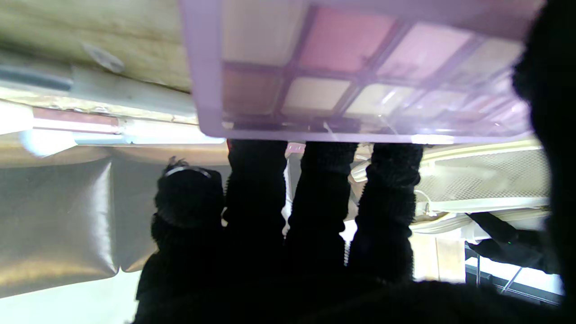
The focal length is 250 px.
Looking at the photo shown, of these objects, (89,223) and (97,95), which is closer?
(97,95)

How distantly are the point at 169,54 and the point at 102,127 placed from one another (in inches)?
4.43

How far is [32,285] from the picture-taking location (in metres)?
0.358

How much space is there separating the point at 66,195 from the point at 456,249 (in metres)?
1.419

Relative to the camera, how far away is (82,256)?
396 millimetres

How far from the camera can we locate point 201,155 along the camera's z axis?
1.781 ft

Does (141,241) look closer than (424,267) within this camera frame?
Yes

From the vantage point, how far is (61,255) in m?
0.382

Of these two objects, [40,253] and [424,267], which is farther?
[424,267]

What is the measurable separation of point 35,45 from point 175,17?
46mm

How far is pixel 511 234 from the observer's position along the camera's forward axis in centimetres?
34.0

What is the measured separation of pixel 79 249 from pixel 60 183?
111 mm

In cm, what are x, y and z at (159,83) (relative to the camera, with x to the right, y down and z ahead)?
(-5.3, -3.2, 10.1)

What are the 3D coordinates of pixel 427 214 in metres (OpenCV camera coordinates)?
(0.191, 0.073, 0.335)

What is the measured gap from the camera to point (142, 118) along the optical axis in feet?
0.571

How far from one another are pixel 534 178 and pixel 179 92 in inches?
16.36

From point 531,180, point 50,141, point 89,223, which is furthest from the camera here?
point 89,223

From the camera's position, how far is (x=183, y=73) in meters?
0.092

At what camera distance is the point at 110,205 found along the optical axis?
16.99 inches

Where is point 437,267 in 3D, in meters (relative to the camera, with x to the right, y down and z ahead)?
(0.664, 0.471, 1.083)

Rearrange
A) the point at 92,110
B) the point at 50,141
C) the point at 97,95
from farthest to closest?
the point at 50,141 → the point at 92,110 → the point at 97,95

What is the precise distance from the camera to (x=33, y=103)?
0.416ft

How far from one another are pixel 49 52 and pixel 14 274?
471 mm
